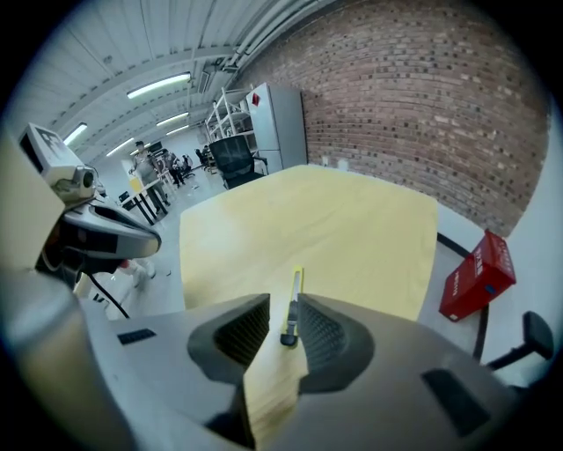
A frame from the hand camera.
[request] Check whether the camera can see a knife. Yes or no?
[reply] yes
